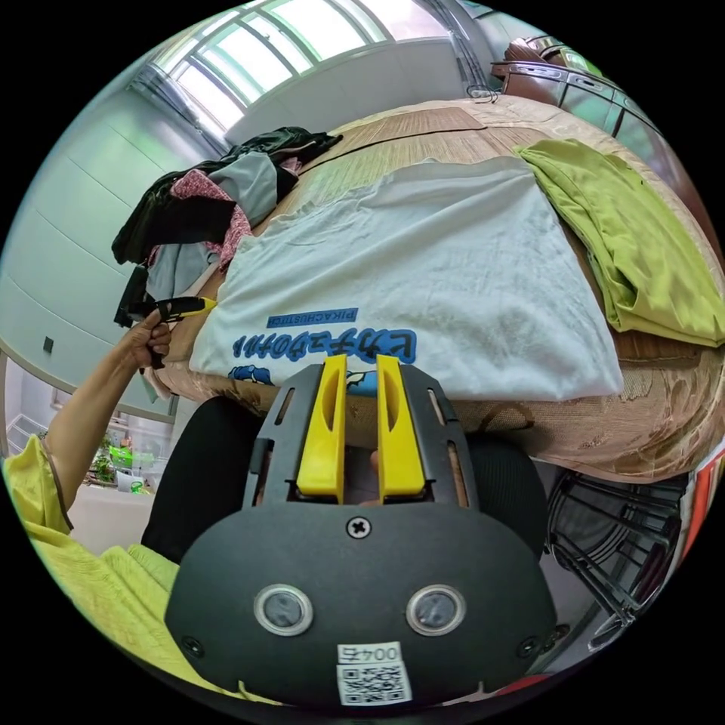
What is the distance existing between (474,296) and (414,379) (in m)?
0.128

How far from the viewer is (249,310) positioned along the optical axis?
0.323 metres

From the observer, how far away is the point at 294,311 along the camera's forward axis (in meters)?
0.269

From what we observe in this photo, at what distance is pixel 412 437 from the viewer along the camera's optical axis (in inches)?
2.91

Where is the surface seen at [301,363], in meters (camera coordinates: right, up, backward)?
(-0.065, 0.004, -0.228)

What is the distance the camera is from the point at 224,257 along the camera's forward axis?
0.469 meters

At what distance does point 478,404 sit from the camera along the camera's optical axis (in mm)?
154

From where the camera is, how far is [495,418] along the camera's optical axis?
15.1 cm

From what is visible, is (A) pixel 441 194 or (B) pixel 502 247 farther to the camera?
(A) pixel 441 194

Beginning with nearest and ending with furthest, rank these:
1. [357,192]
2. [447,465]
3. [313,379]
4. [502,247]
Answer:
[447,465] < [313,379] < [502,247] < [357,192]

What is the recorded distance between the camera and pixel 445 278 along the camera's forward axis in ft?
0.631

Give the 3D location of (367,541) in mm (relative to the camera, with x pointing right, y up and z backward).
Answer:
(2, -43, -42)

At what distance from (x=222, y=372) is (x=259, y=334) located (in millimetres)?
96

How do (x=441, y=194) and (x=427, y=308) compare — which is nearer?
(x=427, y=308)

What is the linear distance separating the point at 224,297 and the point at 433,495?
0.487 meters

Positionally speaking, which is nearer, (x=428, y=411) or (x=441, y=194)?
(x=428, y=411)

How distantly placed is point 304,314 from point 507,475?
0.271 m

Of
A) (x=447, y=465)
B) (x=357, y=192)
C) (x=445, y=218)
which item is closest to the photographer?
(x=447, y=465)

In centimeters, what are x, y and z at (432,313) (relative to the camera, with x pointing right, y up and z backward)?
(6.6, 5.0, -18.5)

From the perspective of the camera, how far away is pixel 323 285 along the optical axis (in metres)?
0.263

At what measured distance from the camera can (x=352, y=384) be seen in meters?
0.192

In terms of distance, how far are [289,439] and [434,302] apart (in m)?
0.175

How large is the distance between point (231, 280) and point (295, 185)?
1.550ft
